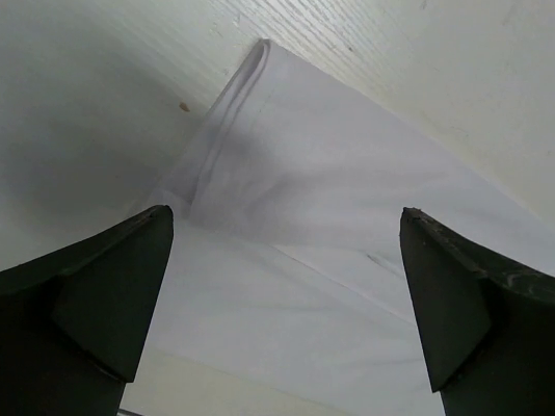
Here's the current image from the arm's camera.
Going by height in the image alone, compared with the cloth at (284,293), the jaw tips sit higher.
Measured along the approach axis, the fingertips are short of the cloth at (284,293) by 3.6 centimetres.
